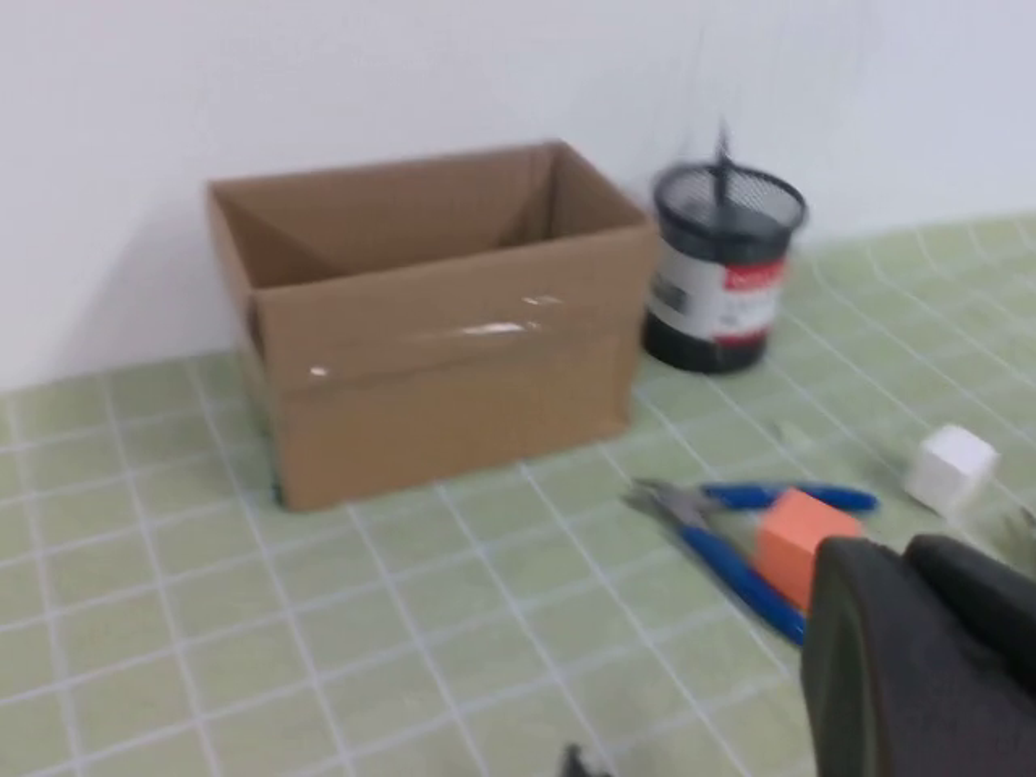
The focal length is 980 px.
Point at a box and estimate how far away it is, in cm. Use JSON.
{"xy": [441, 308], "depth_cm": 44.7}
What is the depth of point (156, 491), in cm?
51.7
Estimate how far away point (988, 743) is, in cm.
6.9
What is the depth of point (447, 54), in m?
0.546
